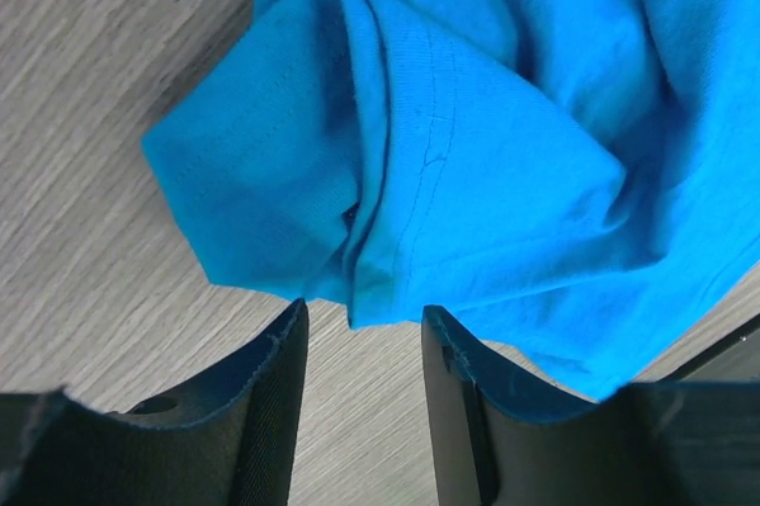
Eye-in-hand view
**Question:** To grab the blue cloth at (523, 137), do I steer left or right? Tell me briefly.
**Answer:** I'd say right.

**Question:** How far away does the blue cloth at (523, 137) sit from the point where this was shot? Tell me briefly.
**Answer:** I'd say 134 mm.

